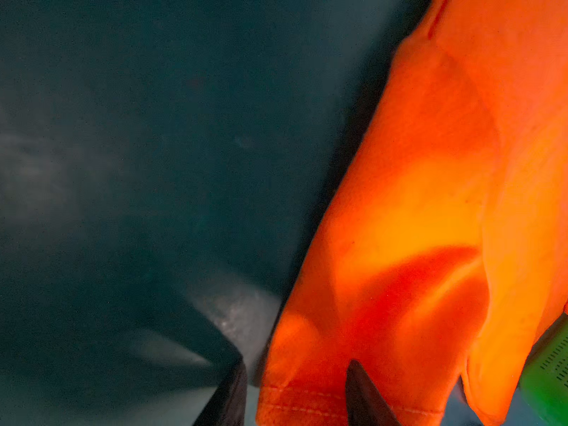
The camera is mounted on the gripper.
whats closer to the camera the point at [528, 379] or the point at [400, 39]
the point at [400, 39]
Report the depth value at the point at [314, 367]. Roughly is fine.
85 mm
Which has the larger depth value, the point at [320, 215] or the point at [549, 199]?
the point at [549, 199]
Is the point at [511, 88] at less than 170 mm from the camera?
yep
